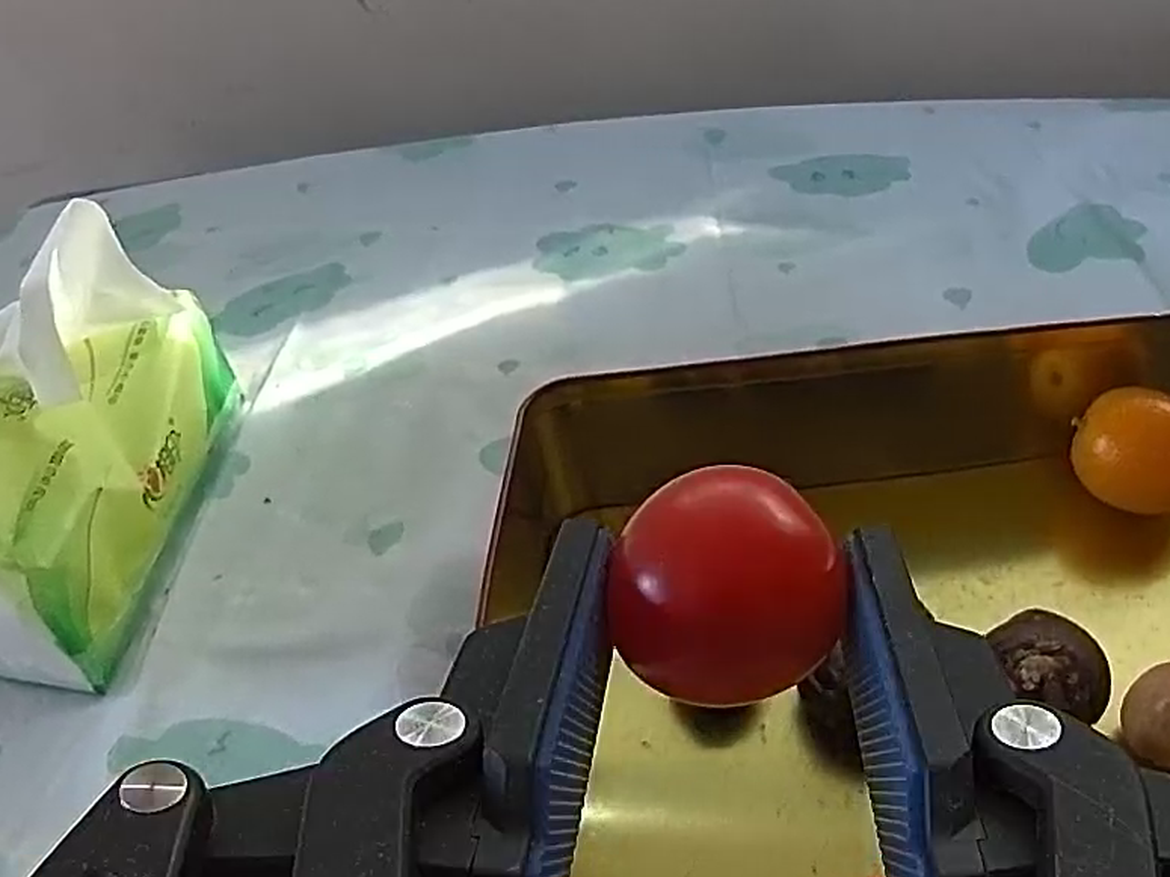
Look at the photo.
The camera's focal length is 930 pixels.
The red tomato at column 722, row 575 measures 0.030 m across.
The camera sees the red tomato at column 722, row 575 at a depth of 0.105 m.
